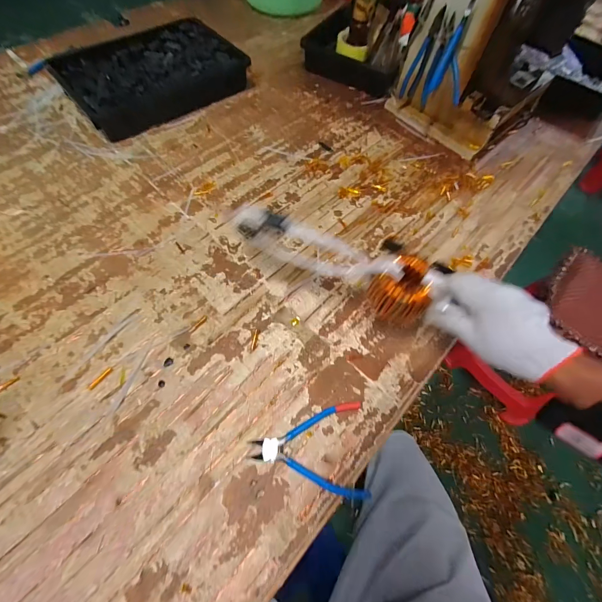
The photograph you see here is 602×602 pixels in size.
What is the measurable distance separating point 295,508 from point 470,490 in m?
0.970

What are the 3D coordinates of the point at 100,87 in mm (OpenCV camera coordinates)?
(-412, -441, 616)

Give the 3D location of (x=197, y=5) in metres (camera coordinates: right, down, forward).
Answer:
(-0.311, -0.892, 0.902)

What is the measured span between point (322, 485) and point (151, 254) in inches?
17.07

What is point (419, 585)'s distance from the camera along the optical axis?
38.3cm

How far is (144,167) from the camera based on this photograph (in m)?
0.592

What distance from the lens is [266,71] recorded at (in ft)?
2.573

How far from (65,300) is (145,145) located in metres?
0.369

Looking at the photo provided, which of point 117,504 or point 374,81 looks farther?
point 374,81

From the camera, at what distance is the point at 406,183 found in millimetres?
616

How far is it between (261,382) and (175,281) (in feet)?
0.704

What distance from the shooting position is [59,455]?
0.359 metres

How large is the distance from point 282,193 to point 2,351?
500 mm

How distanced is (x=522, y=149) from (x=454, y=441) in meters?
0.949

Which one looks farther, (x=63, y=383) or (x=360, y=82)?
(x=360, y=82)

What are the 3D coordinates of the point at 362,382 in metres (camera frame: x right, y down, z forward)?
(0.087, 0.115, 0.421)

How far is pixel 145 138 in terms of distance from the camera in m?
0.637

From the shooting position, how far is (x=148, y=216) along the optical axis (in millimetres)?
538

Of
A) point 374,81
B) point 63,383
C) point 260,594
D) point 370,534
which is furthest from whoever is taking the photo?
point 374,81

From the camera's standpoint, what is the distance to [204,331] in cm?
44.3

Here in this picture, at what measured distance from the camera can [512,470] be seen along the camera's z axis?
106.3 cm

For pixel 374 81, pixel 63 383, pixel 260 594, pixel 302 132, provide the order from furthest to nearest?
pixel 374 81 > pixel 302 132 > pixel 63 383 > pixel 260 594

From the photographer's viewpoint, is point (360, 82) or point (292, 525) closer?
point (292, 525)
